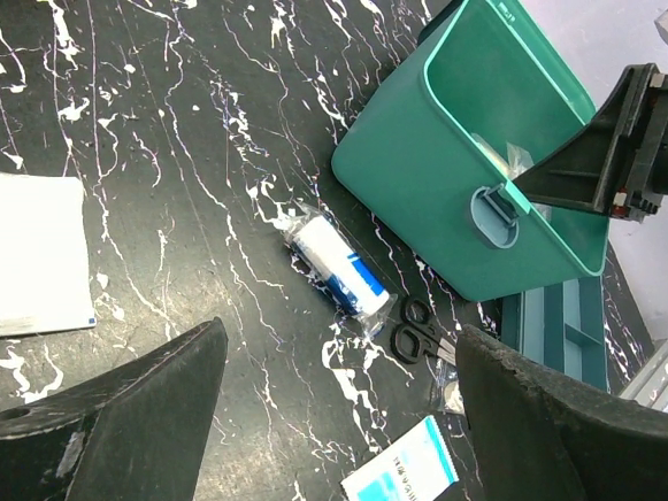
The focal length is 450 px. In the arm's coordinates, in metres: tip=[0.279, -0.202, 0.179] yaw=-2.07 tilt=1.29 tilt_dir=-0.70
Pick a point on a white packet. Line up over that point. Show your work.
White packet: pixel (391, 488)
Going straight down, the gripper lands at: (186, 385)
Offset right in the image ≈ 0.158 m
Offset up in the image ≈ -0.063 m
Image right, in the arm's axes = (cos(yaw), sin(yaw)) = (cos(-2.07), sin(-2.07)) = (-0.479, -0.878)
Image up, in the arm's axes = (-sin(yaw), cos(yaw)) = (0.878, -0.479)
Move = offset right × image right + offset up × image up = 0.158 × (-0.479, -0.878) + (-0.063) × (0.878, -0.479) = (-0.131, -0.109) m
Target = tip + move = (0.279, -0.202) + (-0.131, -0.109) = (0.148, -0.311) m
Length of the move = √((-0.131)² + (-0.109)²) = 0.170 m
Lined up already (within 0.02 m)? 0.170 ≥ 0.02, so no
